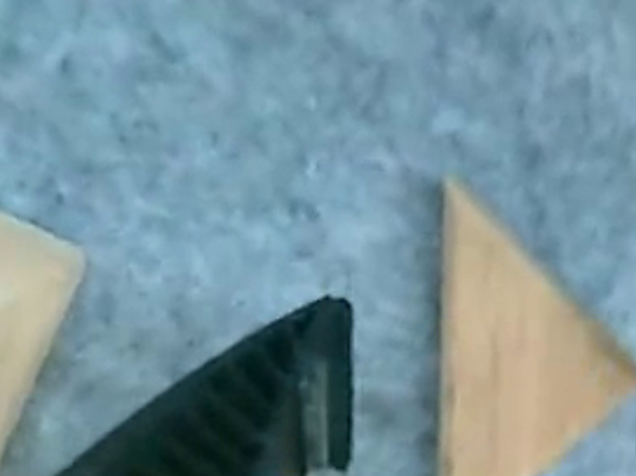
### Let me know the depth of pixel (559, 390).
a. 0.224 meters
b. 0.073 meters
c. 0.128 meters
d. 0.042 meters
c. 0.128 meters

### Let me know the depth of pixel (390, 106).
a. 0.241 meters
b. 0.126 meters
b. 0.126 meters

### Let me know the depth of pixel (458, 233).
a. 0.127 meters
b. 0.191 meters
a. 0.127 meters

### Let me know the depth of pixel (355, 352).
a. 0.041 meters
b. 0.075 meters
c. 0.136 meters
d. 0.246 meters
c. 0.136 meters

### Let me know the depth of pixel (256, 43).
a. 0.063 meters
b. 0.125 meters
b. 0.125 meters

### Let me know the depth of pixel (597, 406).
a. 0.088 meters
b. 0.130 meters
b. 0.130 meters

